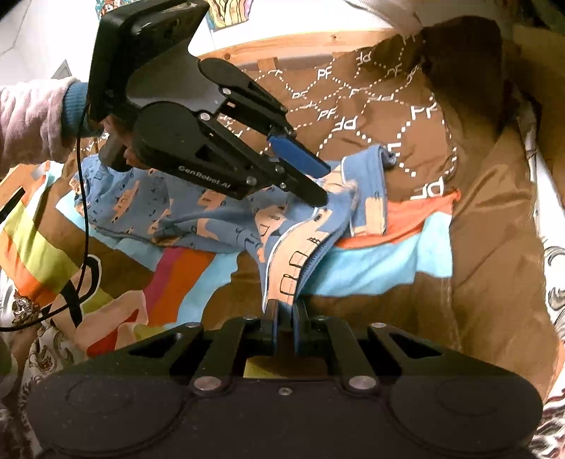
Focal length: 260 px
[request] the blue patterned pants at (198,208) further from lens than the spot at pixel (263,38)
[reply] no
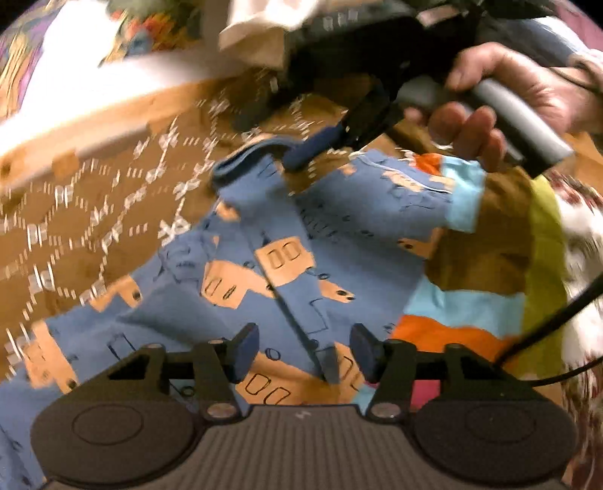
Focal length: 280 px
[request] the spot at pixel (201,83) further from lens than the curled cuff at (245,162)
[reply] yes
